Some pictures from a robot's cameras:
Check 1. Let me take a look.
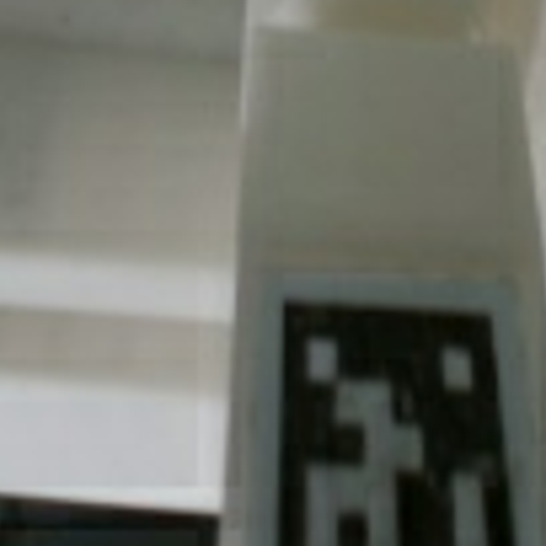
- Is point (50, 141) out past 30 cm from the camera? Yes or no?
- no
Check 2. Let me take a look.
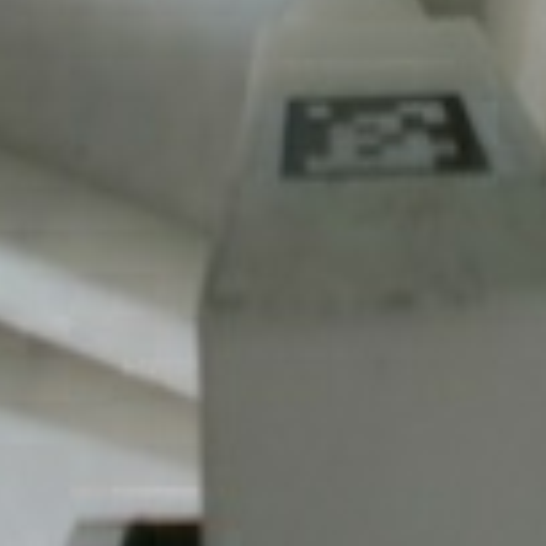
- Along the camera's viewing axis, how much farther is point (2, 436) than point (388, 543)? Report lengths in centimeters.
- 7.1 cm, approximately.
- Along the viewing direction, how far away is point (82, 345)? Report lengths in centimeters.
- 13.0 cm from the camera.
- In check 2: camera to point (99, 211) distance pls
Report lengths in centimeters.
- 14.6 cm from the camera.
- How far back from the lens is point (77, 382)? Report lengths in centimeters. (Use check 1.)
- 13.6 cm.
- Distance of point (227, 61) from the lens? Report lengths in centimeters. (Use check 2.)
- 14.7 cm.
